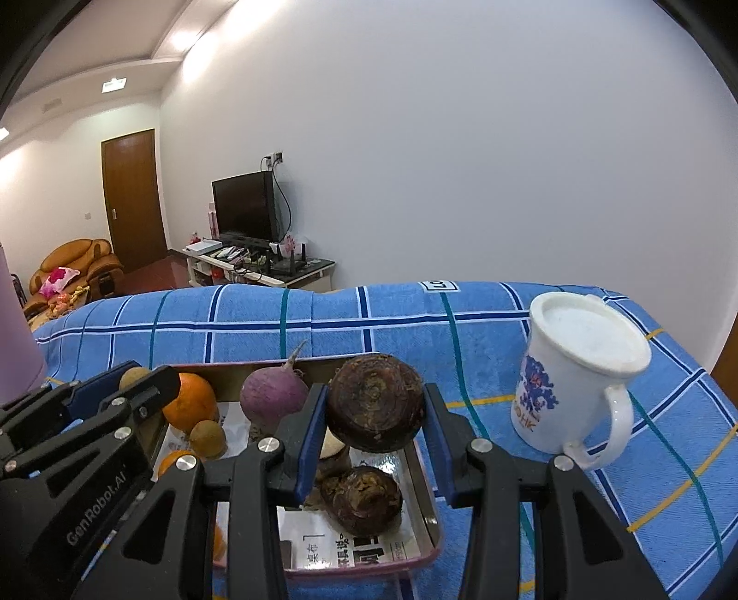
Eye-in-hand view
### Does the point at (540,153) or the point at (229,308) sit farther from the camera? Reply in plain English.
Of the point at (540,153) and the point at (229,308), the one with the larger depth is the point at (540,153).

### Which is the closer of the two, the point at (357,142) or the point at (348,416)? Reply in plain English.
From the camera's viewpoint, the closer of the point at (357,142) and the point at (348,416) is the point at (348,416).

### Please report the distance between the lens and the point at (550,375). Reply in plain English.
The camera sees the point at (550,375) at a depth of 146 mm.

